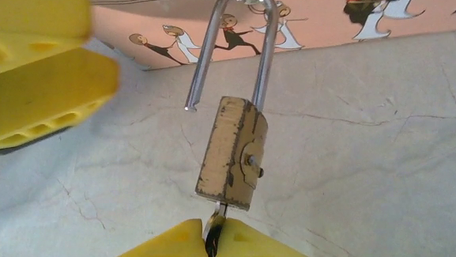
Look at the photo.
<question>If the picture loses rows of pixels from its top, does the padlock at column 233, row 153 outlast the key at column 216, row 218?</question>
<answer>No.</answer>
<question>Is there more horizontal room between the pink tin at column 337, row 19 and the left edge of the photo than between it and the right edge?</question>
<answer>Yes.</answer>
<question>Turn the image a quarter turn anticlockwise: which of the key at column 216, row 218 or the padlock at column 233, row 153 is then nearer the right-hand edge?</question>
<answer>The key.</answer>
